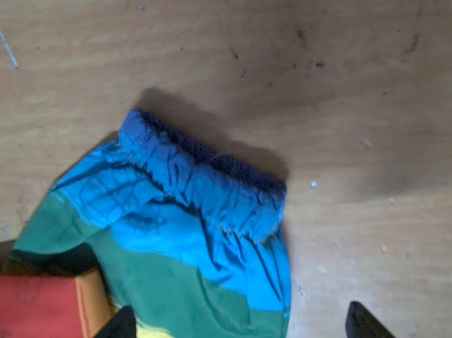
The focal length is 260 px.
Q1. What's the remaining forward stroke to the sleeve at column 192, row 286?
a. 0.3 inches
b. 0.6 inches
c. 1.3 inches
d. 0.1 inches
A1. c

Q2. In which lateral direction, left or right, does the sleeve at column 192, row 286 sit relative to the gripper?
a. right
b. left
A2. b

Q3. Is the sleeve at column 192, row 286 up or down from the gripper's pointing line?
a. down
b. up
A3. a

